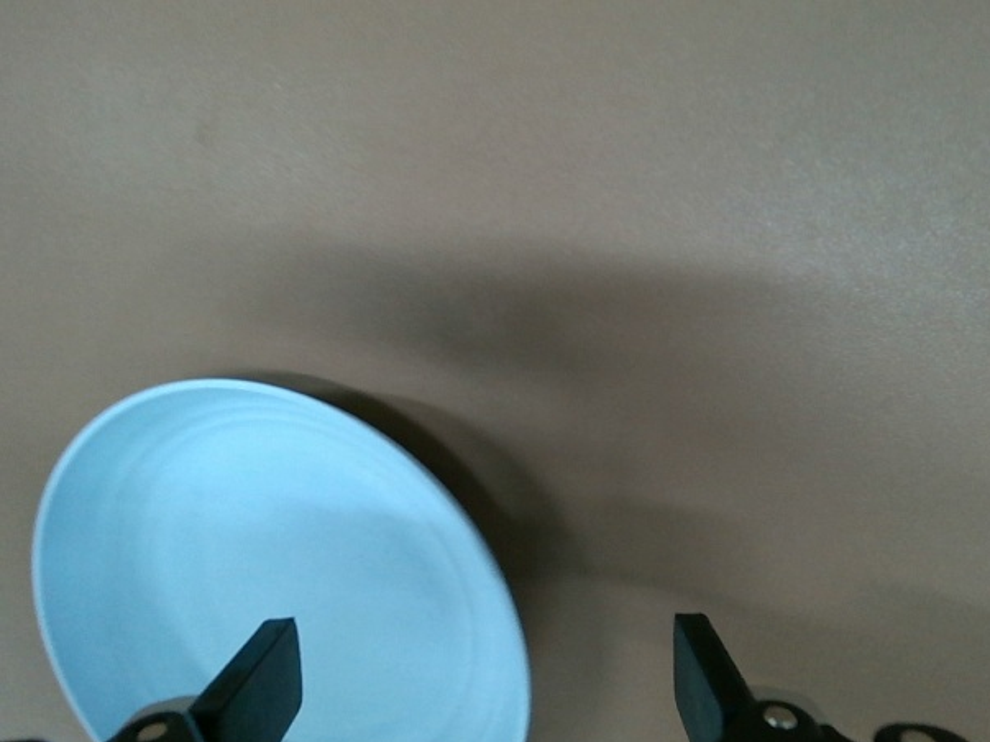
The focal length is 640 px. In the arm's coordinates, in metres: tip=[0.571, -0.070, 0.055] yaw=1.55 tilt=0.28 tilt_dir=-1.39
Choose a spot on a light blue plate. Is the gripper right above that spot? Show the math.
Light blue plate: at (214, 508)
Where the gripper would land: (545, 537)
Offset right in the picture ≈ -0.133 m
Offset up in the picture ≈ 0.001 m
Picture right, in the arm's axes = (cos(yaw), sin(yaw)) = (cos(1.55), sin(1.55)) = (0.021, 1.000)
Picture up, in the arm's axes = (-sin(yaw), cos(yaw)) = (-1.000, 0.021)
Move = offset right × picture right + offset up × picture up = -0.133 × (0.021, 1.000) + 0.001 × (-1.000, 0.021) = (-0.004, -0.133) m
Target = tip + move = (0.571, -0.070) + (-0.004, -0.133) = (0.567, -0.203) m
Distance to move = √((-0.004)² + (-0.133)²) = 0.133 m
Lined up (within 0.02 m)? 0.133 ≥ 0.02, so no
